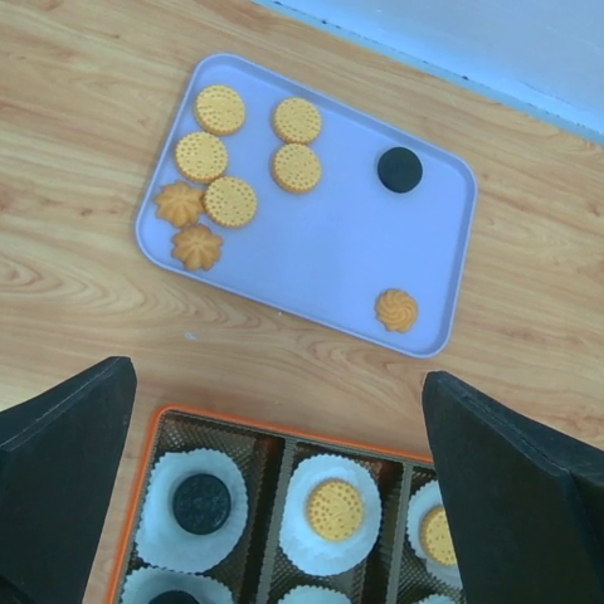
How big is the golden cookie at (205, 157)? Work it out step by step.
Actual size ~ 4.6 cm
Edge pixels: (175, 157), (227, 157)
Size in the image = 227 - 175 = 52 px
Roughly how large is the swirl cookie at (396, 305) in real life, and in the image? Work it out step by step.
Actual size ~ 3.9 cm
Edge pixels: (396, 290), (396, 331)
Size in the image = 331 - 290 = 41 px
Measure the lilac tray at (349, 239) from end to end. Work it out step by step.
Actual size ~ 31.2 cm
Edge pixels: (164, 149), (465, 256)
Size in the image = sqrt((465 - 164)**2 + (256 - 149)**2) = 319 px
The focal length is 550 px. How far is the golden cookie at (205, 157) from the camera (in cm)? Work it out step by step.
Distance = focal length * actual size / size in the image = 550 * 4.6 / 52 = 48.7 cm
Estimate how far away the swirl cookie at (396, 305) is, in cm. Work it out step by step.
Distance = focal length * actual size / size in the image = 550 * 3.9 / 41 = 52.3 cm
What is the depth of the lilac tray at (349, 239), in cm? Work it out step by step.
Distance = focal length * actual size / size in the image = 550 * 31.2 / 319 = 53.8 cm
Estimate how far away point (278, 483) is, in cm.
41.4
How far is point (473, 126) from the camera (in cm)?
59.6
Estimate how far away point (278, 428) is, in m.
0.410
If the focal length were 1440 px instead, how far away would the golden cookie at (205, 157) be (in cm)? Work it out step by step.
Distance = focal length * actual size / size in the image = 1440 * 4.6 / 52 = 127.4 cm
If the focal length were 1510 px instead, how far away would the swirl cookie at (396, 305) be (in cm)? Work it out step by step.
Distance = focal length * actual size / size in the image = 1510 * 3.9 / 41 = 143.6 cm
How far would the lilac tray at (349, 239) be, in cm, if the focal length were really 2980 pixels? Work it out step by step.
Distance = focal length * actual size / size in the image = 2980 * 31.2 / 319 = 291.5 cm
